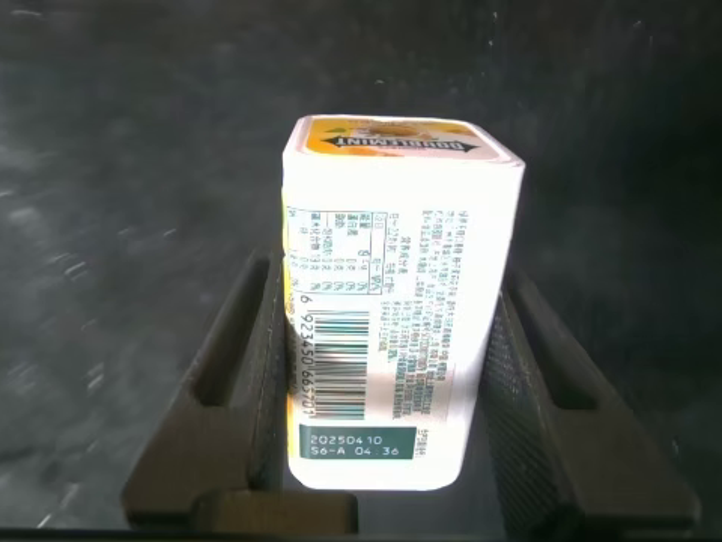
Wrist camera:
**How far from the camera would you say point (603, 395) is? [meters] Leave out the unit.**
0.09

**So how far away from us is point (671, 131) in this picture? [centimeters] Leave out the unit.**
12

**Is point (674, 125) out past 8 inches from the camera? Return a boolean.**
False

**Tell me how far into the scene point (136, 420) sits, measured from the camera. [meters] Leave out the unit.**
0.17

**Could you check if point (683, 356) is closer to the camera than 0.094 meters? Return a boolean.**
False

